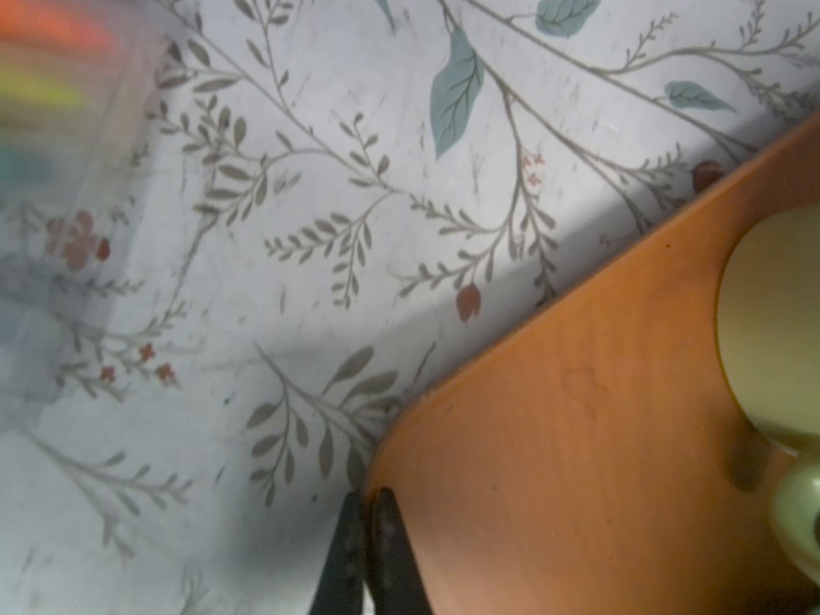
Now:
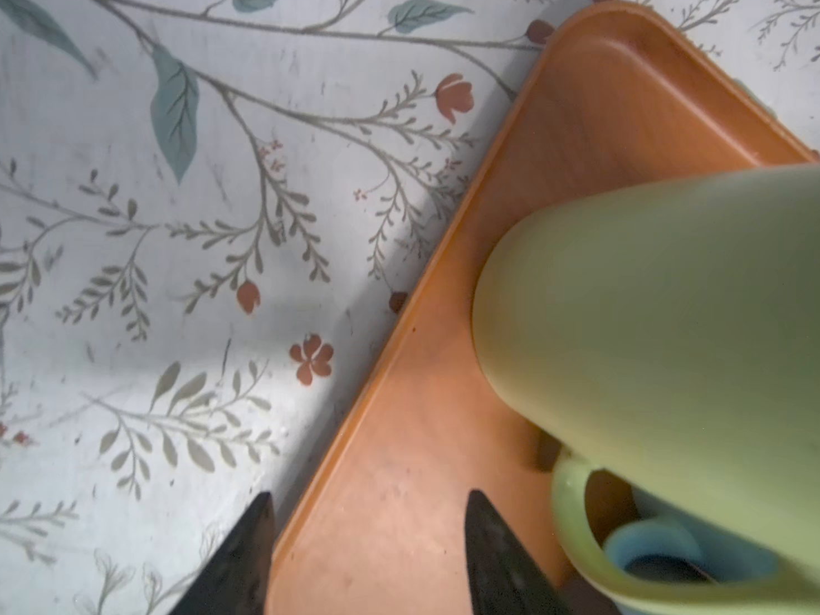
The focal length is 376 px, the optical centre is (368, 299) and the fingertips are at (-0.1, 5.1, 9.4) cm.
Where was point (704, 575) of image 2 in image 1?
out of view
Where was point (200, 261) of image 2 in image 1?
[432, 245]
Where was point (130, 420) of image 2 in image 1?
[296, 398]
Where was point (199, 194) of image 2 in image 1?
[453, 177]
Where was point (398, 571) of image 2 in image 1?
out of view
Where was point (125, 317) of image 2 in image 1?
[335, 275]
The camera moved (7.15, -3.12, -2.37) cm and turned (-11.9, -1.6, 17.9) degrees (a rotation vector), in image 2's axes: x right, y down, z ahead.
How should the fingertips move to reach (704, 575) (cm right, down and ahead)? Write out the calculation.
In image 1: out of view, so can't triangulate
Estimated depth ≈ 14.0 cm
Right of the camera ≈ 12.6 cm
Down from the camera ≈ 9.6 cm
Offset = (right, down, depth) - fingertips = (12.6, 9.6, 14.0) - (-0.1, 5.1, 9.4) = (12.7, 4.5, 4.6) cm
Is that point where the fingertips would close? no
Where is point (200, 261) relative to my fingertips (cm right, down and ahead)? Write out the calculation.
In image 1: (432, 245)
Lens distortion: small
Corrected for the turn = (432, 245) rotated by (11.9, 1.6, -17.9) degrees = (413, 142)
Shift in x = 413 - 200 = 213 px
Pixels from centre = 413 - 368 = 45 px
Depth = (focal length · move right - pixels from centre · move ahead) / shift = (376 · 7.15 - 45 · (-2.37)) / 213 = (2688.4 - (-106.65)) / 213 = 2795.05 / 213 = 13.1 cm
Right of the camera = (x - centre x) · depth / focal length = (200 - 368) · 13.1 / 376 = -5.9 cm
Down from the camera = (y - centre y) · depth / focal length = (261 - 299) · 13.1 / 376 = -1.3 cm
Offset = (right, down, depth) - fingertips = (-5.9, -1.3, 13.1) - (-0.1, 5.1, 9.4) = (-5.8, -6.4, 3.7) cm
Is that point where the fingertips would close? no
